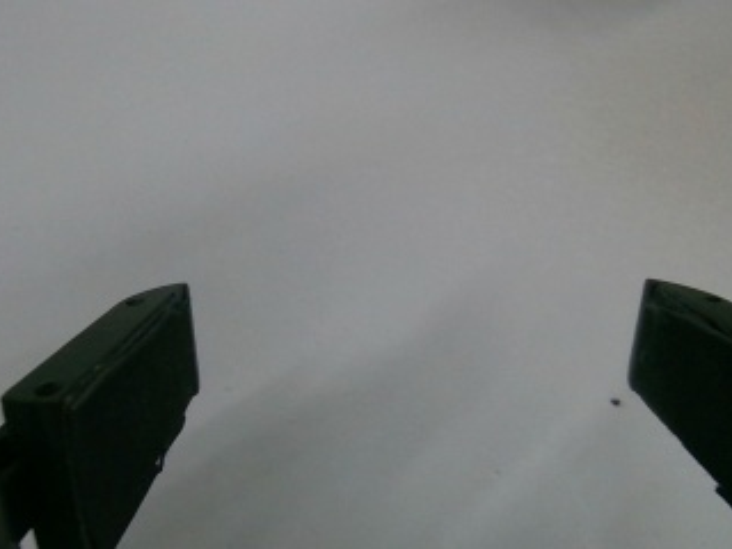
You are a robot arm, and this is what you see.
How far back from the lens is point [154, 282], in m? 0.144m
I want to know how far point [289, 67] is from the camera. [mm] 211mm
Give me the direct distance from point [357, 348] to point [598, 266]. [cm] 9.0cm
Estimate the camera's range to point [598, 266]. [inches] 6.7in
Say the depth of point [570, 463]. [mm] 131mm
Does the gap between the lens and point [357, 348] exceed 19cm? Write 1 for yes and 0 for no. 0
